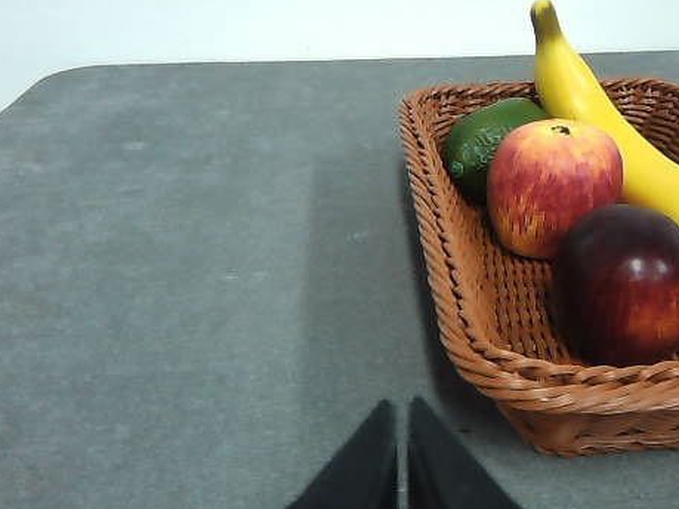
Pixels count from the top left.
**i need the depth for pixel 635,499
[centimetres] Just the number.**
24.0

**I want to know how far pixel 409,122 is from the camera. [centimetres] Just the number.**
39.7

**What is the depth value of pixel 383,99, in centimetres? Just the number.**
61.3

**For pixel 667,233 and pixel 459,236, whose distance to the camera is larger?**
pixel 459,236

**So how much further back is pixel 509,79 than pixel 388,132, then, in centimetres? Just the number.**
10.1

